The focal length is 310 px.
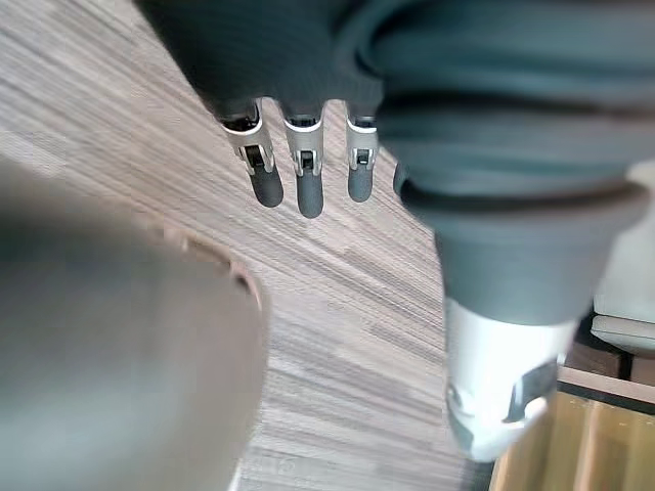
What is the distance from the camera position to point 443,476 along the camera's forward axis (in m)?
0.768

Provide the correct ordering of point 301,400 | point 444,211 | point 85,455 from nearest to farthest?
1. point 444,211
2. point 85,455
3. point 301,400

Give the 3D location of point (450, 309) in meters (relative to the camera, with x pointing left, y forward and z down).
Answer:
(-0.023, 0.062, 0.011)

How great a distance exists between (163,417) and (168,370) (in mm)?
20

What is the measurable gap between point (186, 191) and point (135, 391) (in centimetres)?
42.1

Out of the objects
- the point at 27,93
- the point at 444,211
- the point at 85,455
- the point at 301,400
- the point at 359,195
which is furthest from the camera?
the point at 301,400

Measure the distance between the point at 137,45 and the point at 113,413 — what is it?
0.554 metres

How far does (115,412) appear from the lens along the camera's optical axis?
12.1 cm

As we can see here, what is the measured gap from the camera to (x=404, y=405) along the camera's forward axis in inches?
28.00

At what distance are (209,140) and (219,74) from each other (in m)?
0.501

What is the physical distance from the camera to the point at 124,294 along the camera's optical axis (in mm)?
136

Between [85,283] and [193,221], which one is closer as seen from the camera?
[85,283]

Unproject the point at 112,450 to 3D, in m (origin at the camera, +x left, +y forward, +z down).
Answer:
(0.089, 0.119, 0.077)

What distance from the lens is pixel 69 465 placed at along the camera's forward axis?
4.30 inches

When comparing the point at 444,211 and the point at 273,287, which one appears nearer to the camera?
the point at 444,211

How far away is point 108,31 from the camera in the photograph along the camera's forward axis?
44.6cm

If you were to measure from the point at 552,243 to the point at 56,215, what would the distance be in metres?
0.185

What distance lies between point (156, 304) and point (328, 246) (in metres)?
0.482

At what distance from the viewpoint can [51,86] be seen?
41.1cm

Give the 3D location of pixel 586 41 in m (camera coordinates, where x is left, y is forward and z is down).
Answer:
(-0.027, 0.033, -0.023)

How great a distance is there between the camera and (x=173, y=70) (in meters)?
0.486

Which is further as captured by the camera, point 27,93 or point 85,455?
point 27,93

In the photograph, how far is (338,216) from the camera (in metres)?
0.637
